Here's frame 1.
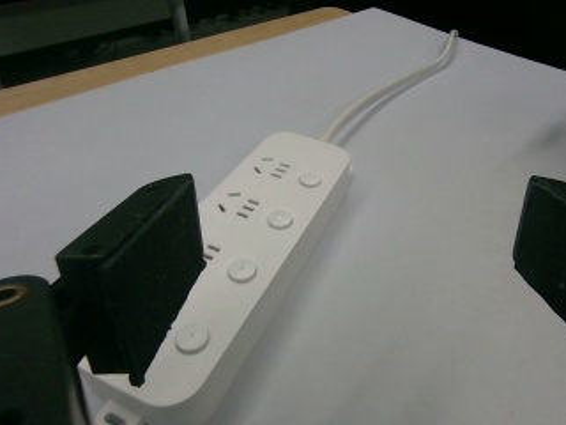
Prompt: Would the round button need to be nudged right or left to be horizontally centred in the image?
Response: Right

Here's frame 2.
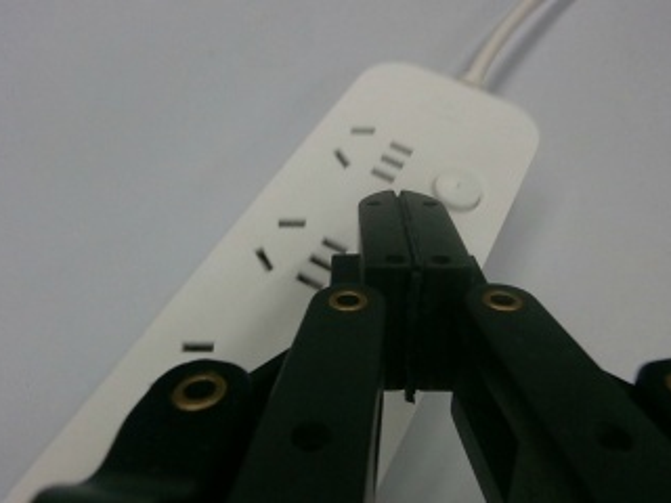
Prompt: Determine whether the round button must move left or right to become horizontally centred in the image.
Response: Left

